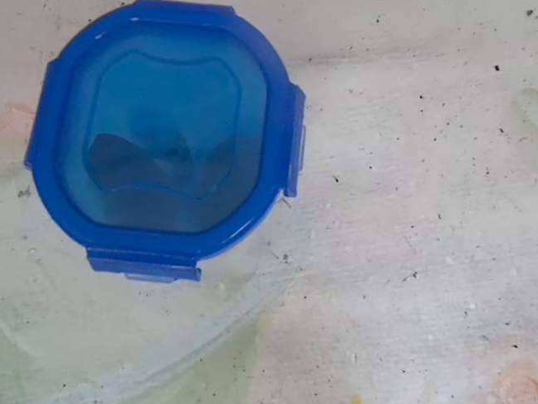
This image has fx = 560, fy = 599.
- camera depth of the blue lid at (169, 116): 18.3 cm.
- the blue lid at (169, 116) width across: 8.4 cm.
